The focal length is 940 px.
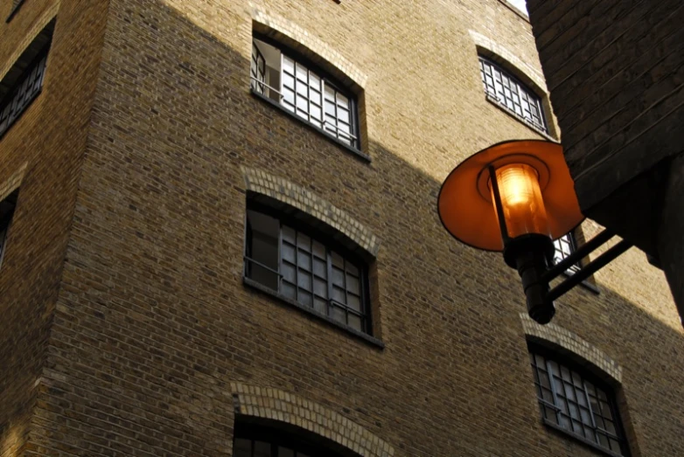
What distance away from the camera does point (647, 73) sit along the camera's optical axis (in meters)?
5.25

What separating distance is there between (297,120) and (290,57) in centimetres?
162

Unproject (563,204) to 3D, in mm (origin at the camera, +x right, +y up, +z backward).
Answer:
(1390, 154, -5895)

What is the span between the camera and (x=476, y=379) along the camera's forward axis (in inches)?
477

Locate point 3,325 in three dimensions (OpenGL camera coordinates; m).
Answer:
(-3.49, -1.00, -9.68)

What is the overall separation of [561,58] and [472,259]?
310 inches

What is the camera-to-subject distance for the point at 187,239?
1009 cm

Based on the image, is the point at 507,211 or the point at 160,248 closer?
the point at 507,211

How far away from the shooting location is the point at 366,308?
39.0 ft

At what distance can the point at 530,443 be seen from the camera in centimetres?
1209

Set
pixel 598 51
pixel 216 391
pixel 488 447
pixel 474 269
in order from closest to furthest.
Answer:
pixel 598 51, pixel 216 391, pixel 488 447, pixel 474 269

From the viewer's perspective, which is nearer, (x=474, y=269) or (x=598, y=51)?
(x=598, y=51)

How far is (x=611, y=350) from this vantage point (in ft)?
48.5

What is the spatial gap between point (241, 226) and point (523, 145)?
17.7 feet

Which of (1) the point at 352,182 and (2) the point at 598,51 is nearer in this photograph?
(2) the point at 598,51

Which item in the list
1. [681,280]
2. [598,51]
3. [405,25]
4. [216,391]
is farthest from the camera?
[405,25]

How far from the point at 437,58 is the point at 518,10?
4.38 metres

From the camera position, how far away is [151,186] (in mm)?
10195

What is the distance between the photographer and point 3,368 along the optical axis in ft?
29.6

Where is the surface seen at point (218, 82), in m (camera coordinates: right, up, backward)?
(-1.58, 1.86, -11.97)

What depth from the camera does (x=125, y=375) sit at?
8.62 m

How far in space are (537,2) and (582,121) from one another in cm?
128

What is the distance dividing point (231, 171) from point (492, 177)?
5.74 metres
